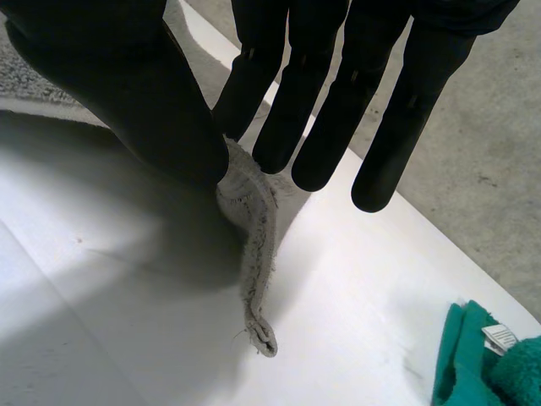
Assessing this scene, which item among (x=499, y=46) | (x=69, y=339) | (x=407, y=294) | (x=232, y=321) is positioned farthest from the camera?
(x=499, y=46)

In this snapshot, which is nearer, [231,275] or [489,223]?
[231,275]

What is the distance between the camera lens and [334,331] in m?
0.23

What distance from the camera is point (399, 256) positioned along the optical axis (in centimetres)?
39.4

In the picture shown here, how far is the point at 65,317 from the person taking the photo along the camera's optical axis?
136 mm

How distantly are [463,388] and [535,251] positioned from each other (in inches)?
16.87

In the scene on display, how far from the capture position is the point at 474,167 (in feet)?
1.77

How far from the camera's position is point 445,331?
31.0cm

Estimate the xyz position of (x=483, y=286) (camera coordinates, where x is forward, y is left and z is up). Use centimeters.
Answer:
(50.2, -32.8, -13.1)

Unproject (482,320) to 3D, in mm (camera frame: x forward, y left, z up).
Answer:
(343, -223, -125)

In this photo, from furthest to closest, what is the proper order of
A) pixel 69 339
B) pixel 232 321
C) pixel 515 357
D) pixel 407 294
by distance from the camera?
1. pixel 407 294
2. pixel 515 357
3. pixel 232 321
4. pixel 69 339

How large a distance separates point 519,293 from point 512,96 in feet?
1.07

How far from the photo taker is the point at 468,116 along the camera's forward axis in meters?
0.52

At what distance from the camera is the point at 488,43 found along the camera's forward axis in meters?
0.48

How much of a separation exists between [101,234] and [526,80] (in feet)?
1.92

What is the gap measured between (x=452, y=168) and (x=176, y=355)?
21.57 inches

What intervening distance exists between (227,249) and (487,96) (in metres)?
0.50

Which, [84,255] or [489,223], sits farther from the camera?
[489,223]

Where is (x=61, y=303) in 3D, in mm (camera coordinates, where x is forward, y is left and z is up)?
(139, 87, -43)

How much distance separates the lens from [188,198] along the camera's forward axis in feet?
0.73

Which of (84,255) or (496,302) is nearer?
(84,255)

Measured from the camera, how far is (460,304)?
1.277 ft

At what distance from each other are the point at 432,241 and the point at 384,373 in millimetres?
339
